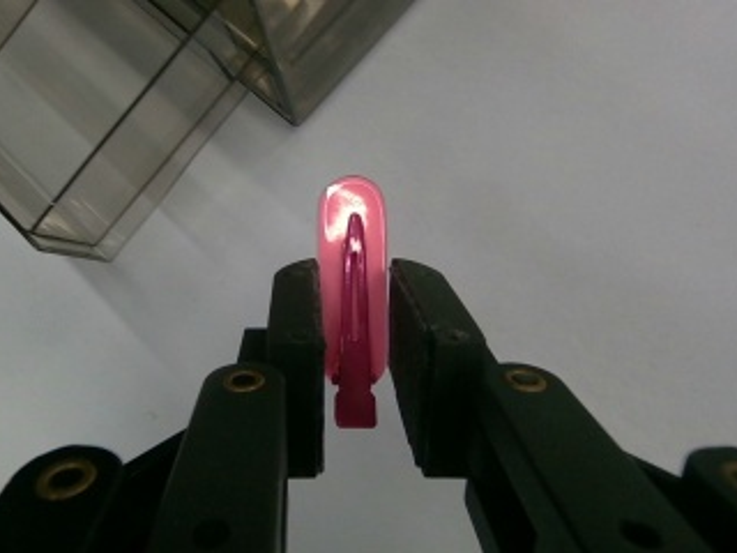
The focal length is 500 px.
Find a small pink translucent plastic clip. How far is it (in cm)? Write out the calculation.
Position in the image: (351, 206)
Endpoints: (352, 178), (352, 427)
Apparent size = 427 - 178 = 249 px
Real size ≈ 4.7 cm
Depth = focal length * real size / apparent size = 500 * 4.7 / 249 = 9.4 cm
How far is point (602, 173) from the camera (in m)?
0.164
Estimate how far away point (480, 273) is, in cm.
16.4
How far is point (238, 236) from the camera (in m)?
0.177
